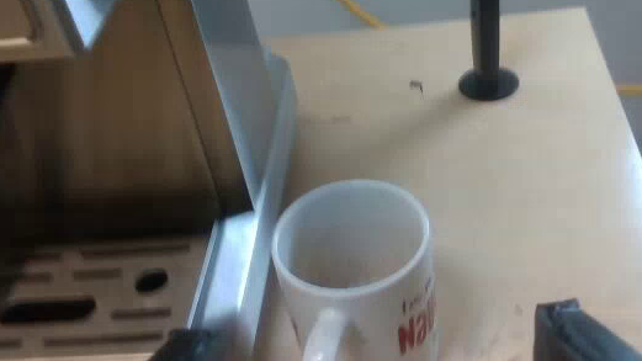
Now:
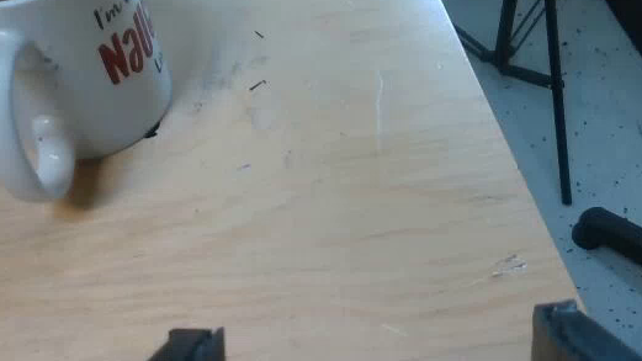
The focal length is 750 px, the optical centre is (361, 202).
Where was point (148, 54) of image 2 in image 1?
[430, 329]
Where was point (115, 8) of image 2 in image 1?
[417, 297]
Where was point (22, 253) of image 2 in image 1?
out of view
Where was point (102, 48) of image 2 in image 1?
[401, 328]
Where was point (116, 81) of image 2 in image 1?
[403, 352]
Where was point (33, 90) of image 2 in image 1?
[342, 356]
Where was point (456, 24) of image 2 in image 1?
out of view
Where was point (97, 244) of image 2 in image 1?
out of view
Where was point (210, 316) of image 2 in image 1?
out of view
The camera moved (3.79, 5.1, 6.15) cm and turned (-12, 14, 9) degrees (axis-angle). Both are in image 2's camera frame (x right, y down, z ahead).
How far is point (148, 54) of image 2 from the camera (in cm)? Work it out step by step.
In image 1: (430, 329)
Lens distortion: small
With the camera's turn undone = (430, 329) rotated by (12, -14, -9) degrees = (253, 173)
Parallax in y = 173 - 54 = 119 px
Pixels from centre = 173 - 202 = -29 px
Depth = (focal length × move down - pixels from centre × move ahead) / parallax = (750 × 5.1 - (-29) × 6.15) / 119 = (3825 - (-178.35)) / 119 = 4003.35 / 119 = 33.6 cm
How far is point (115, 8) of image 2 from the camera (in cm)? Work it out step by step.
In image 1: (417, 297)
Lens distortion: small
With the camera's turn undone = (417, 297) rotated by (12, -14, -9) degrees = (235, 144)
Parallax in y = 144 - 8 = 136 px
Pixels from centre = 144 - 202 = -58 px
Depth = (focal length × move down - pixels from centre × move ahead) / parallax = (750 × 5.1 - (-58) × 6.15) / 136 = (3825 - (-356.7)) / 136 = 4181.7 / 136 = 30.7 cm
